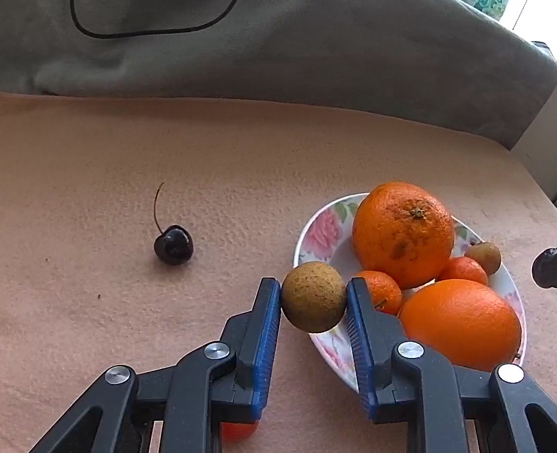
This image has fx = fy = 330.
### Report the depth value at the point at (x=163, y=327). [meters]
approximately 0.18 m

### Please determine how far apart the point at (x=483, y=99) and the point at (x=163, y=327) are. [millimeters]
approximately 472 mm

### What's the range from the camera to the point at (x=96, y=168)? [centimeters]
approximately 24 cm

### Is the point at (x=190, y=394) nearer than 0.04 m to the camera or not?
no

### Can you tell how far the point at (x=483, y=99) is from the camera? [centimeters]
approximately 38 cm

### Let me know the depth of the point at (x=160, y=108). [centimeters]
approximately 30 cm

